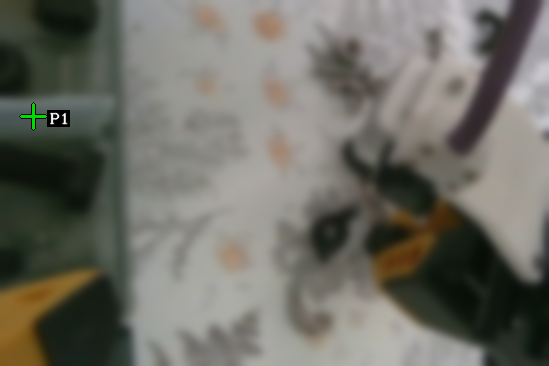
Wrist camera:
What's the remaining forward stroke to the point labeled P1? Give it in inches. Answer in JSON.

{"estimate_in": 3.3}

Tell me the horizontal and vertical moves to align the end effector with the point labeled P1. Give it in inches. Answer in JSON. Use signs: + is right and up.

{"right_in": -4.4, "up_in": 0.0}

